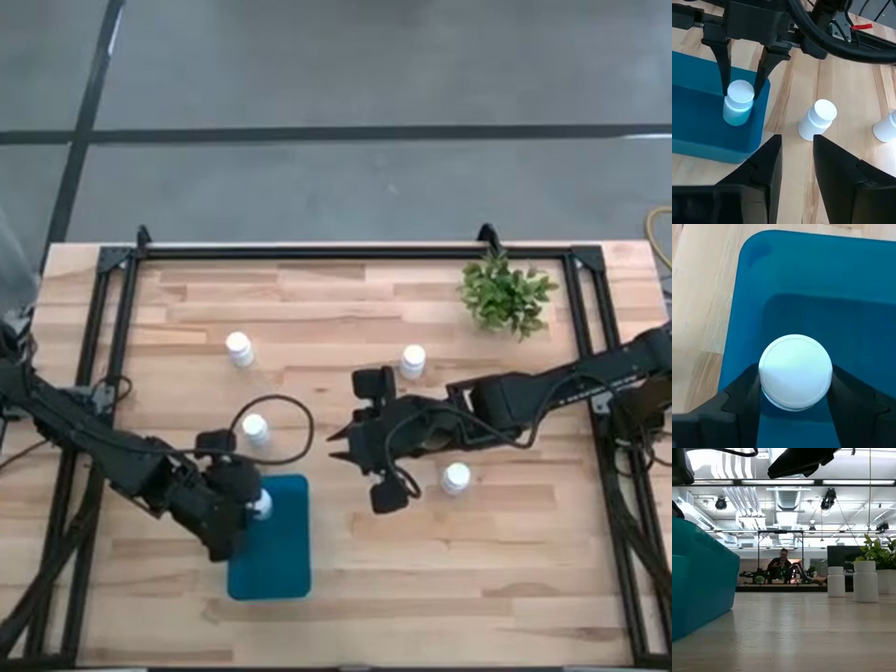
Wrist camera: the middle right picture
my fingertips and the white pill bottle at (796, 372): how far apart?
~0.4 inches

